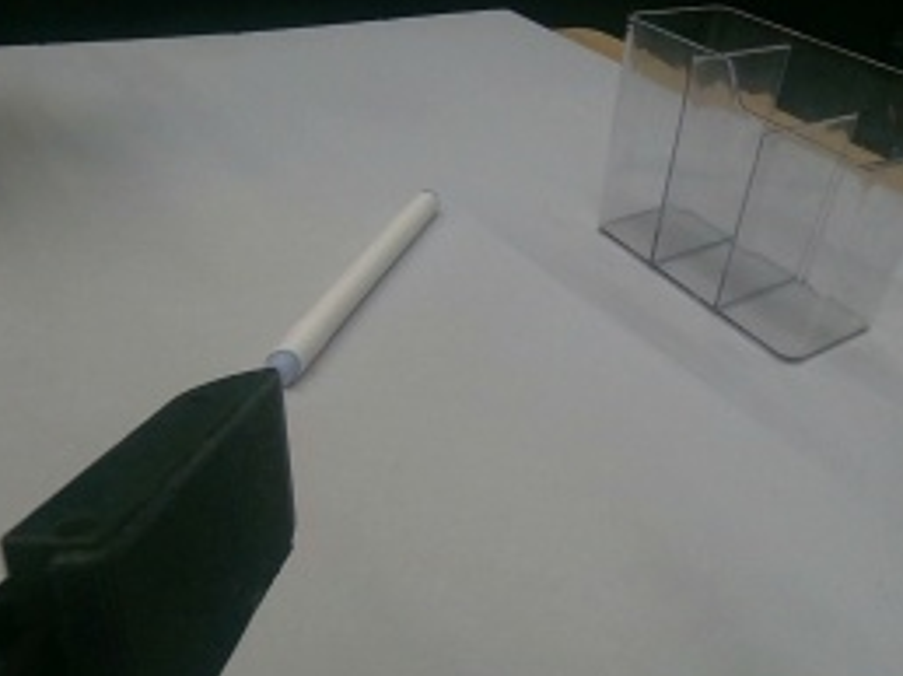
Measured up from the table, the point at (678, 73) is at 0.090 m.
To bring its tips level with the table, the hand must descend 0.105 m.
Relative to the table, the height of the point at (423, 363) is 0.000 m.
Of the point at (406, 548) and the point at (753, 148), the point at (753, 148) is higher.
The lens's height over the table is 0.177 m.
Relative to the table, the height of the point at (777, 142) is 0.082 m.
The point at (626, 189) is 0.031 m above the table.
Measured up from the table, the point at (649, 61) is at 0.089 m.
